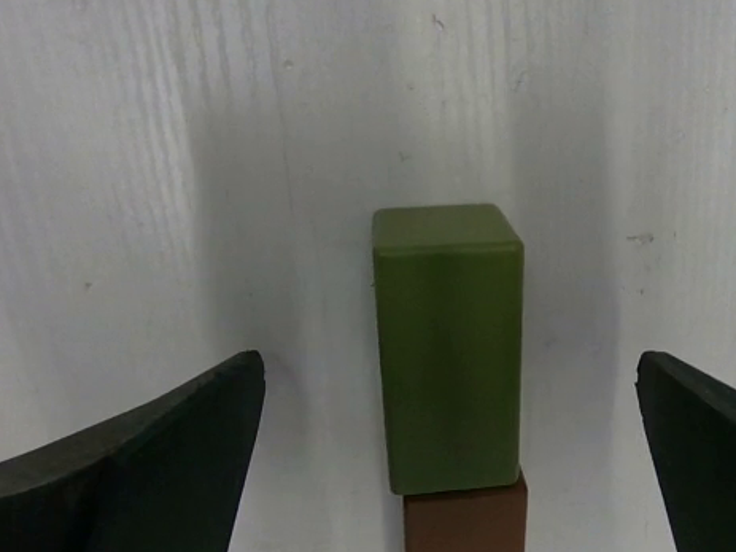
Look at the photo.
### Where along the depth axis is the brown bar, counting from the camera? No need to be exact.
146 mm

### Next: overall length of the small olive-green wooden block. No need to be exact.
63 mm

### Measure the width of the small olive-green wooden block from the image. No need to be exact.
28 mm

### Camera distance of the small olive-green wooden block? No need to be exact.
118 mm

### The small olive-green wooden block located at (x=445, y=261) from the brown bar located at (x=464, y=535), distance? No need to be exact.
69 mm

